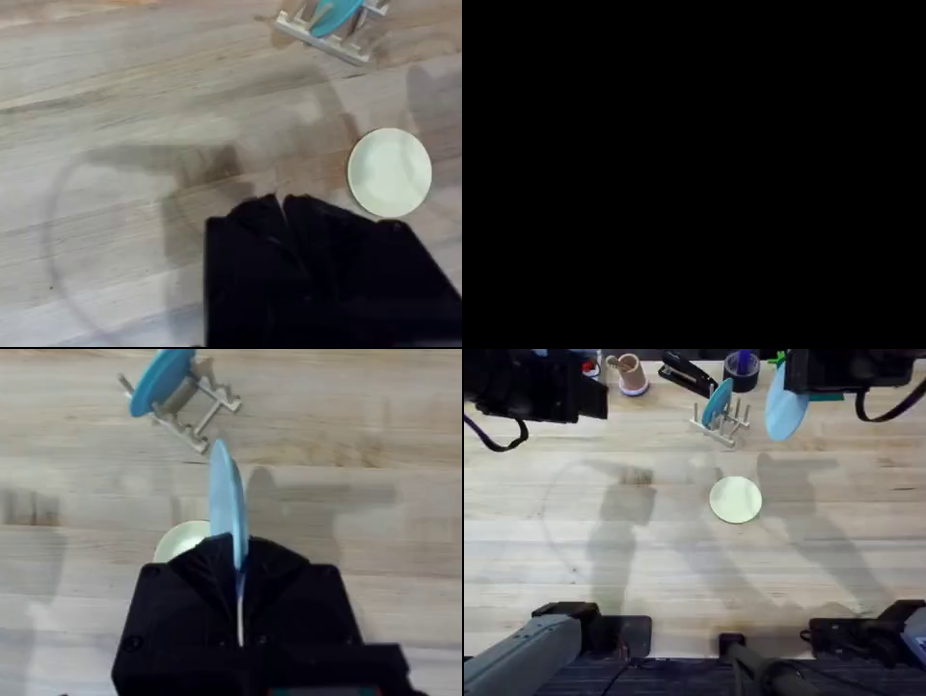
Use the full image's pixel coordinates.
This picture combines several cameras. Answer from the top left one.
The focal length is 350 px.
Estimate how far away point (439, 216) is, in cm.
46.4
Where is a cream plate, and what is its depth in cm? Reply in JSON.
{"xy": [389, 173], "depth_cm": 45.2}
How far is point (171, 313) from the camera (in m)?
0.421
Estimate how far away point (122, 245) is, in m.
0.416
